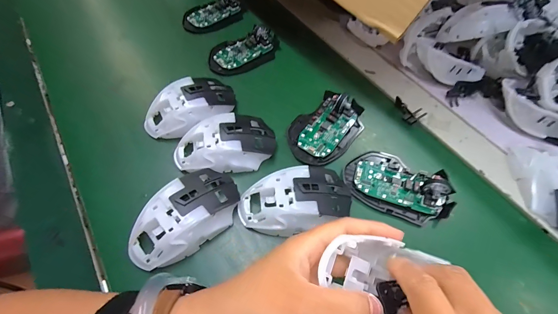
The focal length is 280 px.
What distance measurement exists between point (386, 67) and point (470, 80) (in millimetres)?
113

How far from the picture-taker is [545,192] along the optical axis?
29.6 cm

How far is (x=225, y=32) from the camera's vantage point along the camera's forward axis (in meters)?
0.46

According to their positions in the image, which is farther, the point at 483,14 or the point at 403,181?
the point at 483,14

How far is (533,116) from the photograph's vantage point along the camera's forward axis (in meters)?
0.34

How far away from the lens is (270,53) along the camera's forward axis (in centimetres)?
42.6

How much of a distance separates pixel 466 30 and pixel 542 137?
0.17m

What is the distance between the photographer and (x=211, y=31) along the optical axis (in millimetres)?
459

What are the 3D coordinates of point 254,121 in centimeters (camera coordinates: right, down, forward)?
(-2.9, -4.3, 33.4)

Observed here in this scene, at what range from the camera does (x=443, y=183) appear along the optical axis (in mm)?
295

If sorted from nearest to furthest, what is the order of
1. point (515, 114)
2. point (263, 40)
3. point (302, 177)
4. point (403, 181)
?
1. point (302, 177)
2. point (403, 181)
3. point (515, 114)
4. point (263, 40)

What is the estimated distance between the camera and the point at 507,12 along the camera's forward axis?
14.11 inches

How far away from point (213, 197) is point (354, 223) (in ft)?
0.46

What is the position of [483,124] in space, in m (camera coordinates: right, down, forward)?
(0.275, -0.044, 0.373)

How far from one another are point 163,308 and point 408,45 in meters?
0.41

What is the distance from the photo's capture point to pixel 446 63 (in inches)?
14.81

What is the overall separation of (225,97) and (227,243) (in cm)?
18.0

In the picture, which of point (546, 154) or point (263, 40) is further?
point (263, 40)

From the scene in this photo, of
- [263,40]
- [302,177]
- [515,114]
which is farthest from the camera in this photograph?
[263,40]

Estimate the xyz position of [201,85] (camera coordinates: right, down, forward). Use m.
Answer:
(-0.096, -0.090, 0.347)

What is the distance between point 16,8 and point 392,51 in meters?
0.60

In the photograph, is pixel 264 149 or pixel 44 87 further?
pixel 44 87

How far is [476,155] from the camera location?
0.34 metres
